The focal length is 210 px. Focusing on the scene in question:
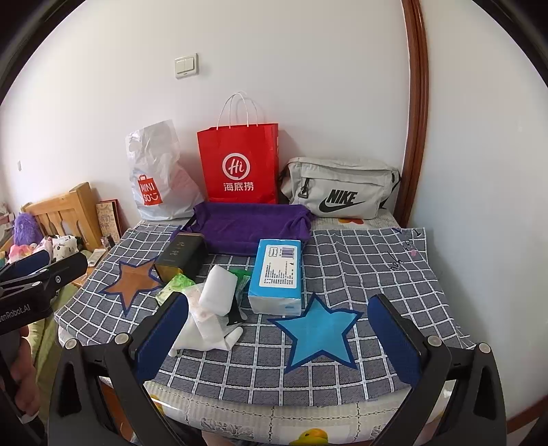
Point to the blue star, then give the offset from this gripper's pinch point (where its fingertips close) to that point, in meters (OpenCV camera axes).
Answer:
[317,335], offset (0.064, 0.134, 0.194)

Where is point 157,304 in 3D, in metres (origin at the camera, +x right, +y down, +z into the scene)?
(-0.253, 0.148, 0.371)

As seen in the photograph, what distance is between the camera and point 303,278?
1.444 ft

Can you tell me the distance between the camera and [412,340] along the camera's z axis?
0.206 ft

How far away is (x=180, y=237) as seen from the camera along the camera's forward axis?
46.7 cm

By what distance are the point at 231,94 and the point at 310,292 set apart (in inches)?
25.38

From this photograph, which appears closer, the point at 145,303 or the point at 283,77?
the point at 145,303

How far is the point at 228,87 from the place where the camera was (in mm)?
568

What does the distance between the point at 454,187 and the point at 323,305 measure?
511mm

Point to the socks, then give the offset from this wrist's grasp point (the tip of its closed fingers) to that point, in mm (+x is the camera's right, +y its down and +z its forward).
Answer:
[206, 336], offset (-119, 131, 171)

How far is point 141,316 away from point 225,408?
24.7 cm

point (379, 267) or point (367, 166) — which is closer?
point (379, 267)

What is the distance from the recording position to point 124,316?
0.332 metres

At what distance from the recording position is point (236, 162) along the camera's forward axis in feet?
1.945

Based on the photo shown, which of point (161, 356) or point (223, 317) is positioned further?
point (223, 317)

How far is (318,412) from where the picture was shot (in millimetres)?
214

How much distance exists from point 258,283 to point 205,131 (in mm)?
470

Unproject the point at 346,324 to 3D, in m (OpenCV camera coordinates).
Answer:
(0.118, 0.159, 0.333)

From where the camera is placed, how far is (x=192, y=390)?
0.764 feet
